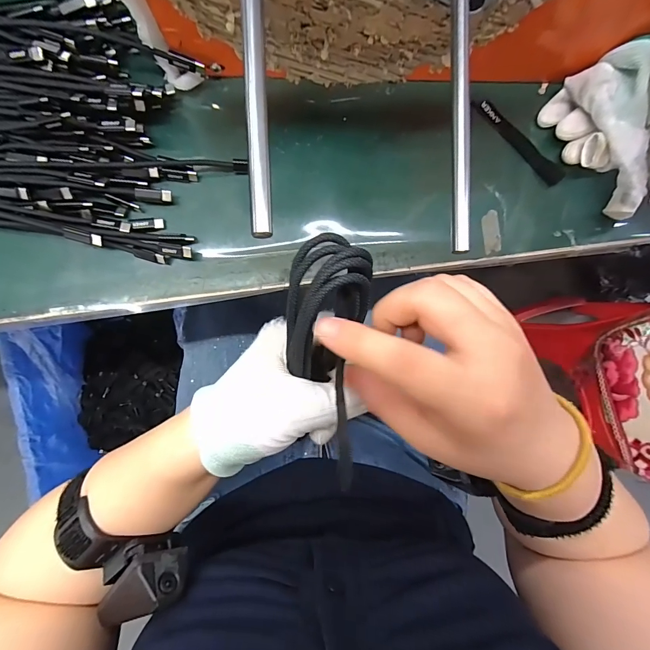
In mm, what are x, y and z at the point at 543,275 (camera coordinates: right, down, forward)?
(676, -152, 1092)

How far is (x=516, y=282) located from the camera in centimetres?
113.9

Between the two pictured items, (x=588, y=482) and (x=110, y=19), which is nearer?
(x=588, y=482)

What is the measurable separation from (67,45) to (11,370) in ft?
2.49

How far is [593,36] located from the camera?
27.0 centimetres

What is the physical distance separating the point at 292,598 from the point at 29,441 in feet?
2.71

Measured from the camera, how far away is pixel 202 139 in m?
0.32

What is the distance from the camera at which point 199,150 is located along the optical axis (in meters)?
0.32

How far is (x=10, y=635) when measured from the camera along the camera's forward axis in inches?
7.86

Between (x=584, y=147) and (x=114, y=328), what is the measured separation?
1.03 metres

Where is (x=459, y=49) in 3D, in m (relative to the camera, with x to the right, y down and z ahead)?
(0.058, -0.120, 0.153)

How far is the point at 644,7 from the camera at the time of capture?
0.842 ft

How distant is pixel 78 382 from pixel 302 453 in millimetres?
821

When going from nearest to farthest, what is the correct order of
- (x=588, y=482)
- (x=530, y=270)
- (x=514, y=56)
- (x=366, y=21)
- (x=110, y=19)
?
(x=366, y=21)
(x=588, y=482)
(x=110, y=19)
(x=514, y=56)
(x=530, y=270)

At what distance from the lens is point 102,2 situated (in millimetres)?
261

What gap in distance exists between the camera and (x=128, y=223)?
0.904ft

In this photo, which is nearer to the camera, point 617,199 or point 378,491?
point 617,199

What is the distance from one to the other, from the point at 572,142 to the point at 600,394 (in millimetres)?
534

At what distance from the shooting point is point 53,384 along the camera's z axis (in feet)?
2.69

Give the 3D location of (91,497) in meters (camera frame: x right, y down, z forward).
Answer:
(-0.143, 0.106, 0.218)

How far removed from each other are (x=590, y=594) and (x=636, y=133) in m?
0.32

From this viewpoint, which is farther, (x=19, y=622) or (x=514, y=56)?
(x=514, y=56)

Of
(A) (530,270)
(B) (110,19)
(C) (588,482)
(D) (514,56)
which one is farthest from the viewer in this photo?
(A) (530,270)
